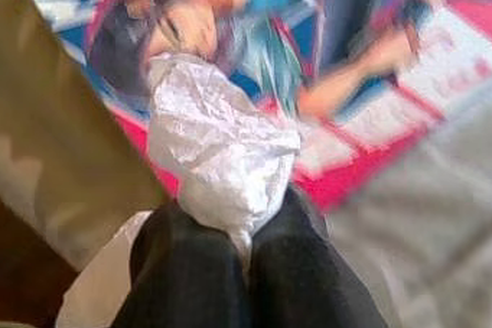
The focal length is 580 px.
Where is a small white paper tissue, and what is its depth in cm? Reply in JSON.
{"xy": [230, 153], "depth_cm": 7.9}
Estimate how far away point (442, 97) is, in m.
0.239
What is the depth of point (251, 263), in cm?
7.2
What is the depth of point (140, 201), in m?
0.247
